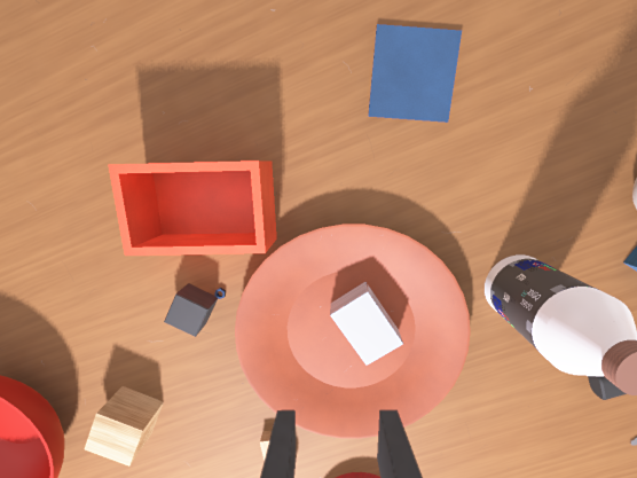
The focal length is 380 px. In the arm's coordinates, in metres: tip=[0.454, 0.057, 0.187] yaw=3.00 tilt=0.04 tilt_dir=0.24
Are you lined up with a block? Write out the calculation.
Block: pixel (366, 323)
Spot straight below the gripper: (337, 263)
Gap right in the image ≈ 0.027 m
Gap up in the image ≈ -0.051 m
Image right, in the arm's axes = (cos(yaw), sin(yaw)) = (cos(3.00), sin(3.00)) = (-0.990, 0.141)
Image up, in the arm's axes = (-sin(yaw), cos(yaw)) = (-0.141, -0.990)
Move = gap right * image right + gap up * image up = 0.027 * (-0.990, 0.141) + (-0.051) * (-0.141, -0.990) = (-0.020, 0.054) m
Target = tip + move = (0.454, 0.057) + (-0.020, 0.054) = (0.434, 0.111) m
Distance to move = sqrt((-0.020)^2 + 0.054^2) = 0.058 m
Lined up (within 0.02 m)? 0.058 >= 0.02, so no
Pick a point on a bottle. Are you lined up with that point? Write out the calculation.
Bottle: pixel (574, 324)
Spot straight below the gripper: (337, 263)
Gap right in the image ≈ 0.158 m
Gap up in the image ≈ -0.008 m
Image right, in the arm's axes = (cos(yaw), sin(yaw)) = (cos(3.00), sin(3.00)) = (-0.990, 0.141)
Image up, in the arm's axes = (-sin(yaw), cos(yaw)) = (-0.141, -0.990)
Move = gap right * image right + gap up * image up = 0.158 * (-0.990, 0.141) + (-0.008) * (-0.141, -0.990) = (-0.155, 0.030) m
Target = tip + move = (0.454, 0.057) + (-0.155, 0.030) = (0.299, 0.087) m
Distance to move = sqrt((-0.155)^2 + 0.030^2) = 0.158 m
Lined up (within 0.02 m)? 0.158 >= 0.02, so no
